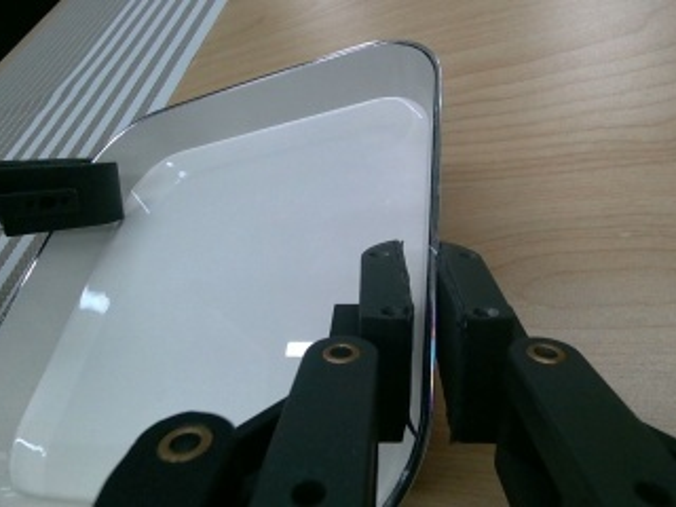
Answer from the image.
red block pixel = not in frame
